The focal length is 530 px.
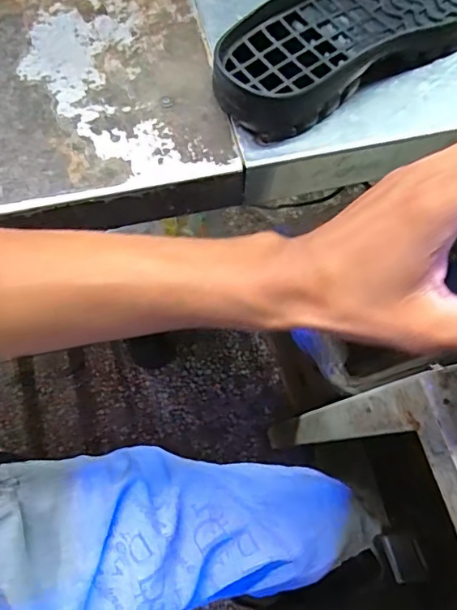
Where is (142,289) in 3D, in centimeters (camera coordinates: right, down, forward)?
(-4.8, -0.9, 28.5)

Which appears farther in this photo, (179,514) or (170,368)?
(170,368)

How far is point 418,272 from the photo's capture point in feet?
0.78

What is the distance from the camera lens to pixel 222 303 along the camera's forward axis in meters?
0.28

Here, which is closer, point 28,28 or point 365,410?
point 28,28

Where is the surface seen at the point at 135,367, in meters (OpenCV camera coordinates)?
(-0.189, 0.126, 1.050)

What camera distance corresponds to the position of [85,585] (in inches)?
15.62

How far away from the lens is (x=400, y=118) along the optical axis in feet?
1.35

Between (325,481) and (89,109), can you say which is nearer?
(89,109)

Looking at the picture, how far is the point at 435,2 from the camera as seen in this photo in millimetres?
439

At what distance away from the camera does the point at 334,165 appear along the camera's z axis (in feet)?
1.33

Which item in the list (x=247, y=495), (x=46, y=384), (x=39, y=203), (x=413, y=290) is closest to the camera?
(x=413, y=290)

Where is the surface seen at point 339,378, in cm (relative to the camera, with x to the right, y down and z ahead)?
(14.5, 9.8, 70.7)

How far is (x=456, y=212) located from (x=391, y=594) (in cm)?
80.7

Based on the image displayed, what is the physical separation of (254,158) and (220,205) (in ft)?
0.19

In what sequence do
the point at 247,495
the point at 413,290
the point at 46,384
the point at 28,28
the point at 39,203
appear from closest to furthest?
the point at 413,290
the point at 39,203
the point at 28,28
the point at 247,495
the point at 46,384

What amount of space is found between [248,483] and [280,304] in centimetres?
27.7

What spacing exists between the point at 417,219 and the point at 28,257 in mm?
207

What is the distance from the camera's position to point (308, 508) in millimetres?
494

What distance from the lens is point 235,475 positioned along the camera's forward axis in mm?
499

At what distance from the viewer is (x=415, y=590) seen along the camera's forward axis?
82.6cm

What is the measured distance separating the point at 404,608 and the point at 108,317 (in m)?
0.79

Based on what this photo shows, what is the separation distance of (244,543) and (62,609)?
0.534ft
